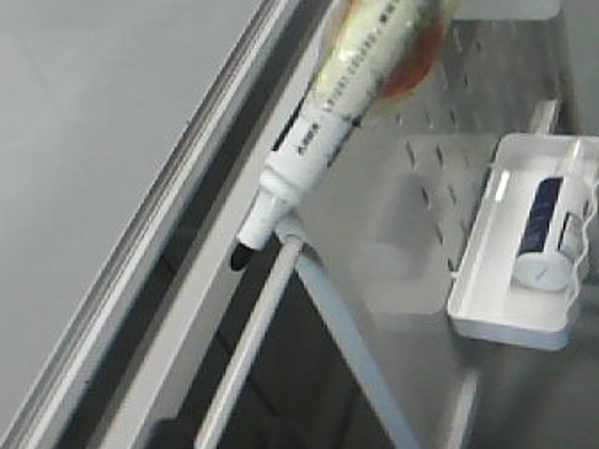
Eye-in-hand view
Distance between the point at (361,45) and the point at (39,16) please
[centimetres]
13.0 centimetres

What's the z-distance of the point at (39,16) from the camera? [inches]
11.0 inches

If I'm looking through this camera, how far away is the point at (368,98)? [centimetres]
20.0 centimetres

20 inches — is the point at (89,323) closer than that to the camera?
yes

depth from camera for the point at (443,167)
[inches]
25.9 inches

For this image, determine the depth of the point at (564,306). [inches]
25.9 inches

